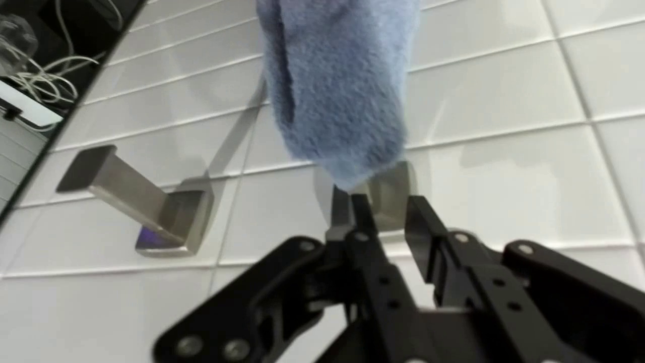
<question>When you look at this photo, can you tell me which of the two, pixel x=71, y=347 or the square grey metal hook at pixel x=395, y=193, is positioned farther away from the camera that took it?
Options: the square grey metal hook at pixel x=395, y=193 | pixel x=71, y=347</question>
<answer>pixel x=71, y=347</answer>
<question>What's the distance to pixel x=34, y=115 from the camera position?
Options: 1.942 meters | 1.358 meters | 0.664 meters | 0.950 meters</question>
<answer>1.358 meters</answer>
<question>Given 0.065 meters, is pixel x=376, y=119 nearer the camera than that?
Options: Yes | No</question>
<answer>No</answer>
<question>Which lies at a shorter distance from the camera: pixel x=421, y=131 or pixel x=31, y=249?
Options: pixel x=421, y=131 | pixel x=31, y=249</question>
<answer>pixel x=421, y=131</answer>
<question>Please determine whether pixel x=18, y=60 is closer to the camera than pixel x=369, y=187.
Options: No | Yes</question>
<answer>No</answer>
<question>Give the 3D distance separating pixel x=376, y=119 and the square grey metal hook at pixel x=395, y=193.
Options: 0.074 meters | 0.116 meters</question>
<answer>0.074 meters</answer>
